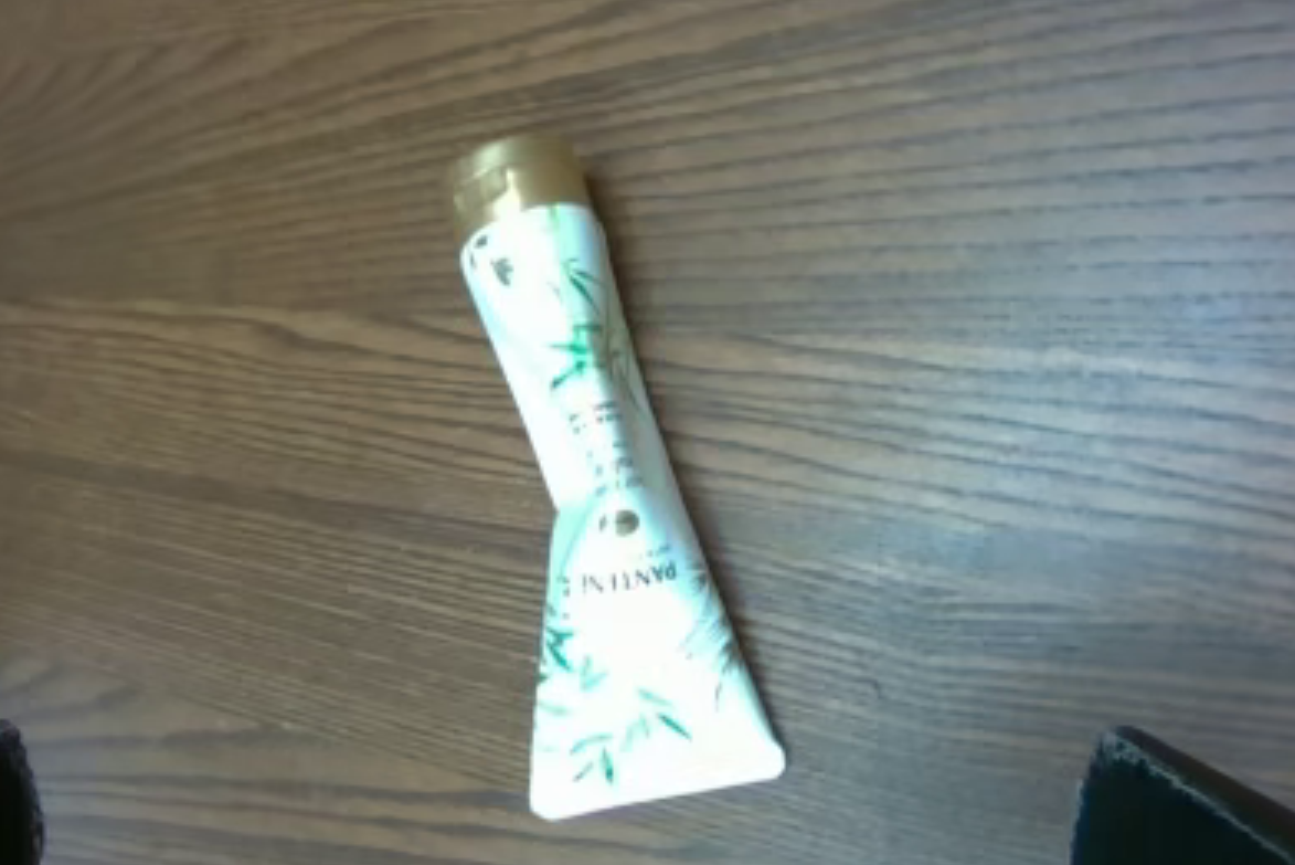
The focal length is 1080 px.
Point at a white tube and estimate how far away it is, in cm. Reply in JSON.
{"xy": [650, 730], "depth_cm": 31.9}
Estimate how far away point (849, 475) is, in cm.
33.2
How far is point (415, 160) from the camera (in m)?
0.419
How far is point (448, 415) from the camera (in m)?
0.399
